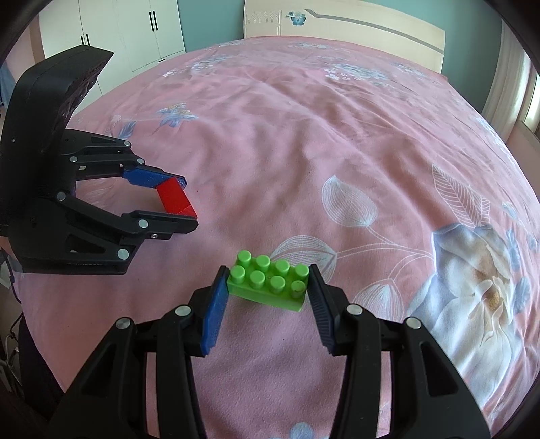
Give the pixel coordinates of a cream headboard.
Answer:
(344, 30)

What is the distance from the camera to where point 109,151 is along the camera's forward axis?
0.434 ft

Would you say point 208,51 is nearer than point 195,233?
No

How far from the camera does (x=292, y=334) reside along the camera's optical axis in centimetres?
11.2

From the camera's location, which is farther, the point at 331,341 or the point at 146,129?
the point at 146,129

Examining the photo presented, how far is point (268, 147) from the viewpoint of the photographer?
8.80 inches

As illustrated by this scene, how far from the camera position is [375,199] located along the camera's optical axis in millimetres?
170

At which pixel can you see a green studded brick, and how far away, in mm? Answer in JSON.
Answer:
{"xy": [268, 283], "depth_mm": 103}

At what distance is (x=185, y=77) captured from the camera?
459 millimetres

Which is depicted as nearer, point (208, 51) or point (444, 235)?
point (444, 235)

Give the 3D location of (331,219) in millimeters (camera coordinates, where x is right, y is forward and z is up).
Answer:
(50, 159, 1)

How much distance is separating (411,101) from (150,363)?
0.627 meters

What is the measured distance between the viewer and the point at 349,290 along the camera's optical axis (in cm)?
12.3

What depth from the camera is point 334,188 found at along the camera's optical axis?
0.179m

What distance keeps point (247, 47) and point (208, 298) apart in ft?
4.395

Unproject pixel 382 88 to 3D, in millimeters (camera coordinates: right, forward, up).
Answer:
(289, 384, 335)

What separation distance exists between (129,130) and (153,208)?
214mm

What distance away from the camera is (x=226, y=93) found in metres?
0.338

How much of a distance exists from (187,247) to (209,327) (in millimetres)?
100
